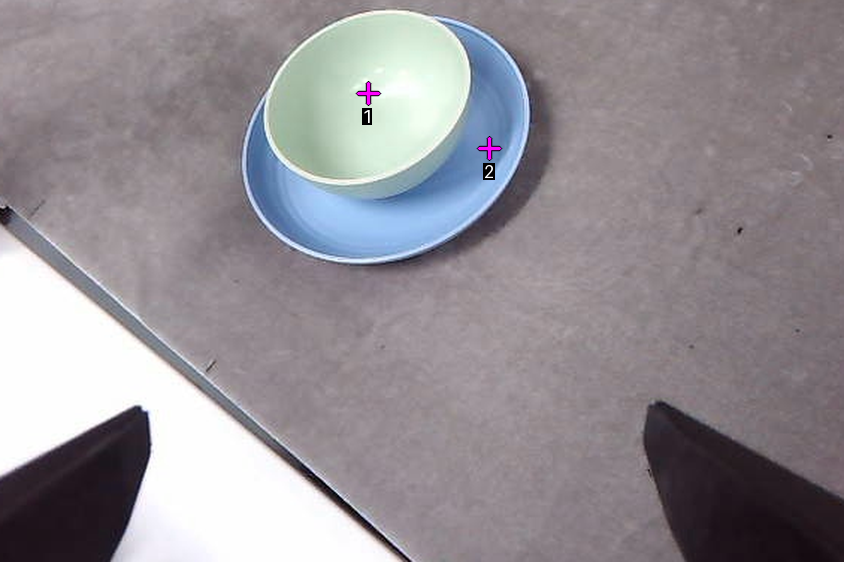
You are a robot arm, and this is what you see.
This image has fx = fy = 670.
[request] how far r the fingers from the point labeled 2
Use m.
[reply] 0.343 metres
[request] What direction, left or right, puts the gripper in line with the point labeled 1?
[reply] Left
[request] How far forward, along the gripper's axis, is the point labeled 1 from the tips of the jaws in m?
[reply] 0.383 metres
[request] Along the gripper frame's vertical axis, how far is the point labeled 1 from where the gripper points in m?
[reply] Up 0.012 metres
